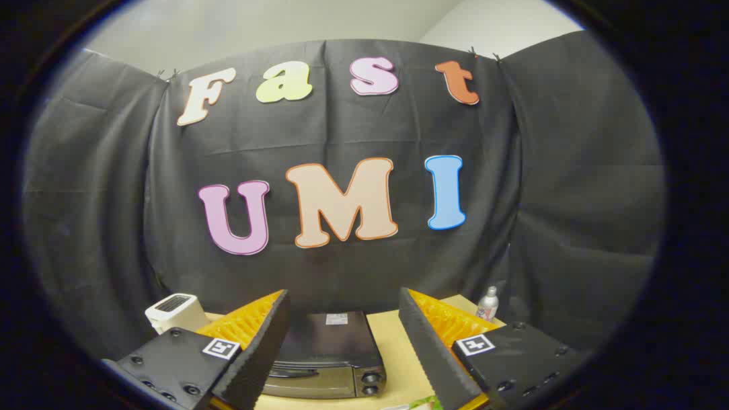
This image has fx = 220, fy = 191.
Where in the image do you see a toaster oven, and how far from the camera (in mm)? If something is missing from the image, reply unknown. (327, 355), 303 mm
In the actual world, point (298, 210) is how far from point (503, 269)? Measure in mm. roughly 987 mm
Kindly provide the distance between point (284, 364) and point (434, 116). Measure in mm. roughly 971 mm
At which pixel can you see a wooden table, and how far away, in mm? If something is missing from the image, reply unknown. (395, 349), 524 mm
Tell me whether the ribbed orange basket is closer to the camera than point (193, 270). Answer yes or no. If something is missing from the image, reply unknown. unknown
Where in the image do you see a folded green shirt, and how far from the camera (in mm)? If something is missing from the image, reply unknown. unknown
